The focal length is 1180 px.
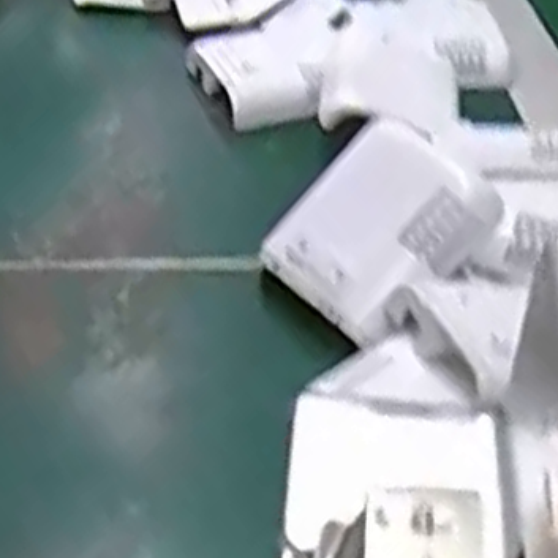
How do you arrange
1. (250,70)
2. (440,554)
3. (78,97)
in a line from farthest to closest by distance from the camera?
(78,97)
(250,70)
(440,554)

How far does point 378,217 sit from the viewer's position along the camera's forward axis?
18.15 inches

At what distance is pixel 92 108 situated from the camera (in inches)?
24.70

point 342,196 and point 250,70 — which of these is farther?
point 250,70

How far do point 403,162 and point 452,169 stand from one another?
19mm

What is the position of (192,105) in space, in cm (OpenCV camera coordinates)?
(-4.4, -8.8, 59.1)

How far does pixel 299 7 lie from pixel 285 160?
0.120 m

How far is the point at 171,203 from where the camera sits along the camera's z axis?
1.857 ft

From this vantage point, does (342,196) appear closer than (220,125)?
Yes

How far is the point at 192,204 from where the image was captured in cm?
56.4

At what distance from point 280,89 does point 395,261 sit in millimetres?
147

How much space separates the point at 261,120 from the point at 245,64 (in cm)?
3.0

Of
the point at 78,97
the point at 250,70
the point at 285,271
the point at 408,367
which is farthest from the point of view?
the point at 78,97

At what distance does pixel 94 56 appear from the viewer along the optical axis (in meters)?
0.646

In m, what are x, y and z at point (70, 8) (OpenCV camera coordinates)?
(-0.118, -0.153, 0.651)

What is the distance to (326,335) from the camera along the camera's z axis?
47.6 centimetres

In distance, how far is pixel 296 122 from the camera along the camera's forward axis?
1.873 ft

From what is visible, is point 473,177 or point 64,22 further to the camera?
point 64,22

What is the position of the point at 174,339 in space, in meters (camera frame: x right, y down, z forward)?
(-0.042, 0.024, 0.467)

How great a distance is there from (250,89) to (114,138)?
0.289 feet

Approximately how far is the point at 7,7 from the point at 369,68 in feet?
0.723

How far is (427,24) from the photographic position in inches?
24.47

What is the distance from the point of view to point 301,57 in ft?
1.915
